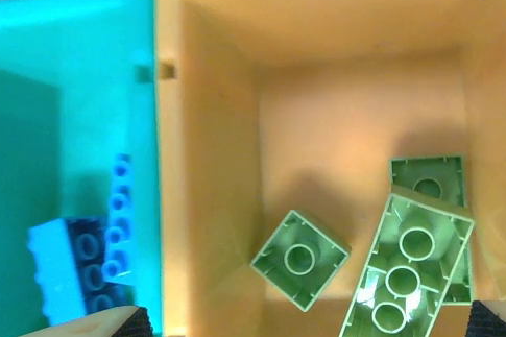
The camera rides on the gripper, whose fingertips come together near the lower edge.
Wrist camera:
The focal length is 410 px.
After a 12 centimeters push forward along its pointing axis, is the end effector still shy of the blue brick @ column 66, row 246? Write 1 for yes and 0 for no. Answer: 0
For the blue brick @ column 66, row 246, what's the left/right correction for the gripper? Answer: 11.4 centimeters to the left to line up with the blue brick @ column 66, row 246.
